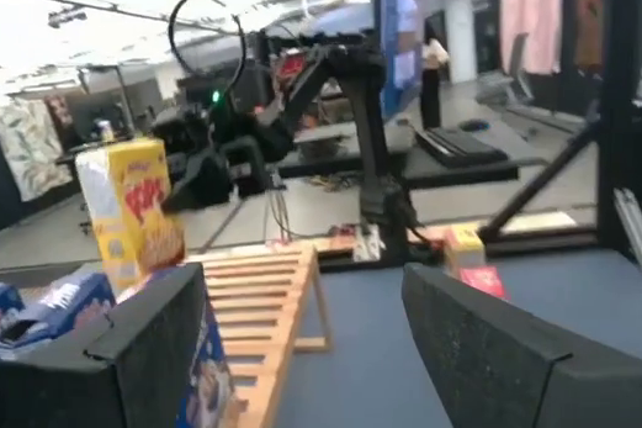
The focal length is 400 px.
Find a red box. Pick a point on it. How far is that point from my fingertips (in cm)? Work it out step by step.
Where the fingertips would meet: pixel (305, 279), depth ≈ 11.0 cm
Red box: pixel (475, 274), depth ≈ 48.7 cm
Ahead = object depth - fingertip depth = 48.7 - 11.0 = 37.7 cm
Right of the fingertips ≈ 24.3 cm
Down from the fingertips ≈ 6.0 cm
Straight-line distance = √(ahead² + right² + down²) = √(37.7² + 24.3² + 6.0²) = 45.3 cm
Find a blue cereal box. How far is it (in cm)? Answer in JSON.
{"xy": [77, 300], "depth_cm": 25.8}
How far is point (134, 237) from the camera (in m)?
0.344
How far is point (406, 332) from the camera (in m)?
0.602
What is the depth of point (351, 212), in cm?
321.6
